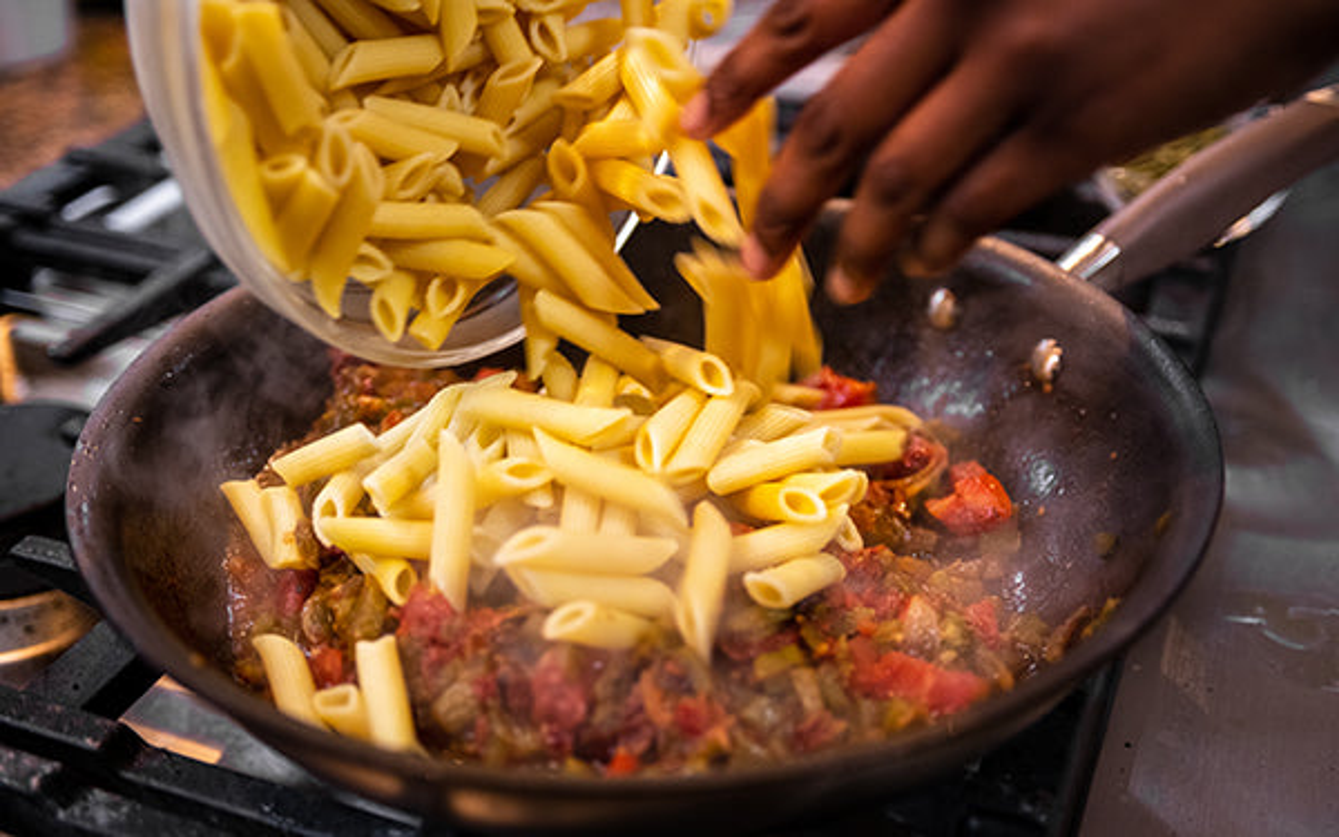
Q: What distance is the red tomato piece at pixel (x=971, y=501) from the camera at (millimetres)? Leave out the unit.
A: 468
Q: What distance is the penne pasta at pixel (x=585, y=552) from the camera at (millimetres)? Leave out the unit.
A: 387
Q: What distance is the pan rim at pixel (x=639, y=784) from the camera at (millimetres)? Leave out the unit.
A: 314
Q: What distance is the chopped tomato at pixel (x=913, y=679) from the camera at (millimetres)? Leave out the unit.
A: 392
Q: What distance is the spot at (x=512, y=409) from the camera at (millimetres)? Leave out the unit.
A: 439
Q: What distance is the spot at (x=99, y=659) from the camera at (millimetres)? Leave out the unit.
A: 429
